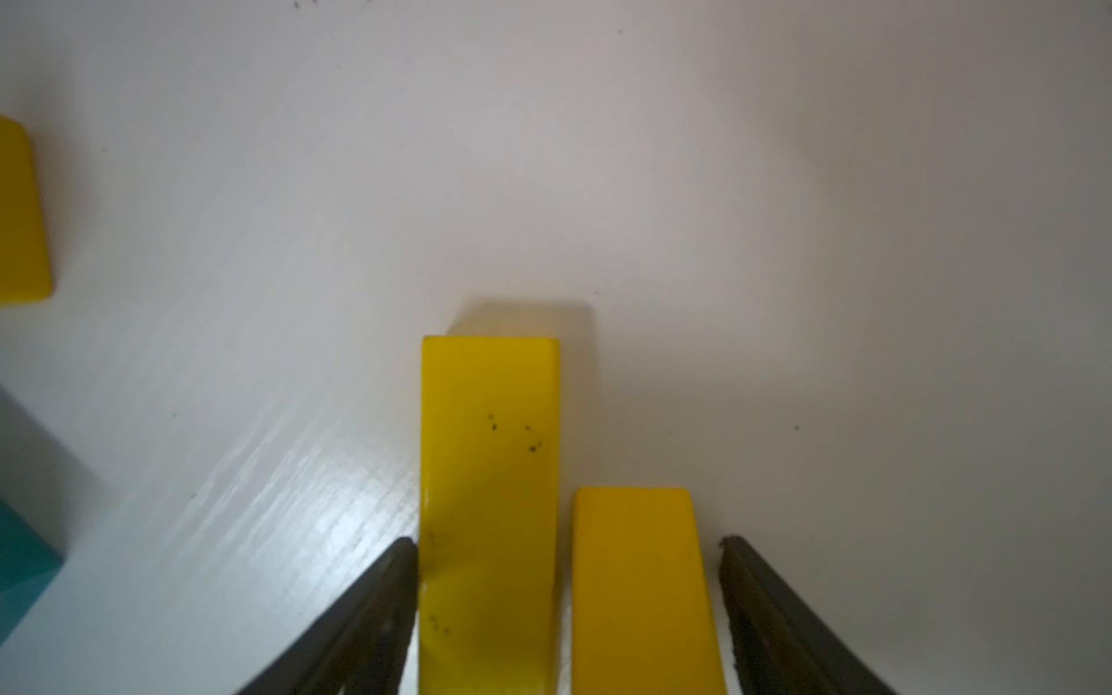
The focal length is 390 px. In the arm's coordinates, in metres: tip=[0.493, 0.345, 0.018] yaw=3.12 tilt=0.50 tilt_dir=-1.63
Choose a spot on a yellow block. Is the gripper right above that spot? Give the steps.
Yellow block: pixel (488, 380)
Spot straight below the gripper: (567, 562)
Offset right in the picture: about -0.018 m
Offset up in the picture: about 0.042 m
Picture right, in the arm's axes = (cos(yaw), sin(yaw)) = (cos(3.12), sin(3.12)) = (-1.000, 0.022)
Picture up, in the arm's axes = (-sin(yaw), cos(yaw)) = (-0.022, -1.000)
Move = offset right * picture right + offset up * picture up = -0.018 * (-1.000, 0.022) + 0.042 * (-0.022, -1.000) = (0.017, -0.042) m
New position = tip + move = (0.493, 0.345) + (0.017, -0.042) = (0.510, 0.303) m
Distance to move = sqrt(0.017^2 + (-0.042)^2) = 0.045 m
Lined up (within 0.02 m)? 0.045 >= 0.02, so no
